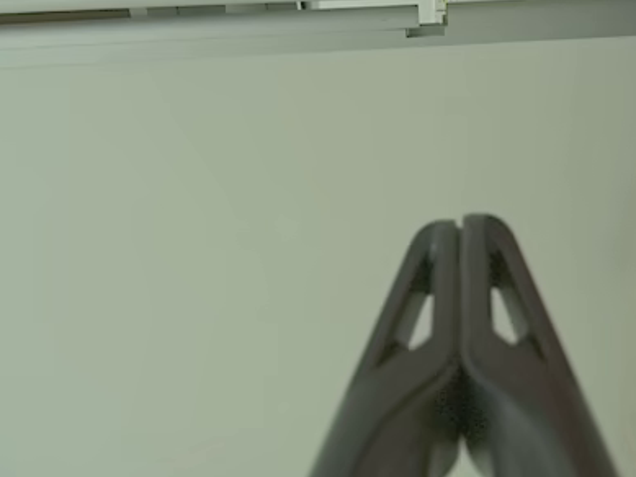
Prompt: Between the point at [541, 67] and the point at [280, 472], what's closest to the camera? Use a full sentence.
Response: Measured from the camera, the closer of the point at [541, 67] and the point at [280, 472] is the point at [541, 67].

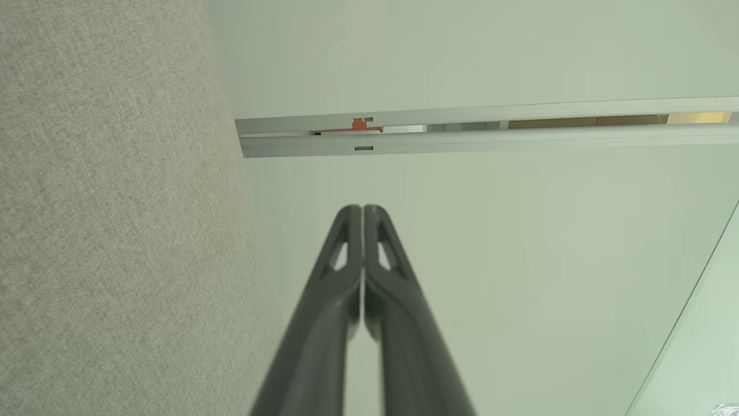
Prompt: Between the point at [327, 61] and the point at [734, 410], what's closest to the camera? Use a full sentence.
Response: Measured from the camera, the closer of the point at [327, 61] and the point at [734, 410] is the point at [327, 61].

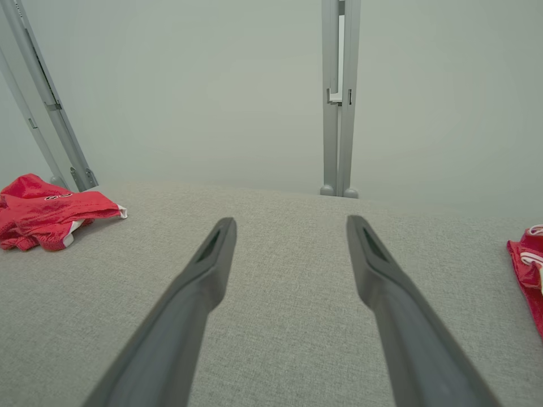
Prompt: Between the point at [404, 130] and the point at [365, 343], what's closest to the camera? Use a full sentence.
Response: Measured from the camera, the closer of the point at [404, 130] and the point at [365, 343] is the point at [365, 343].

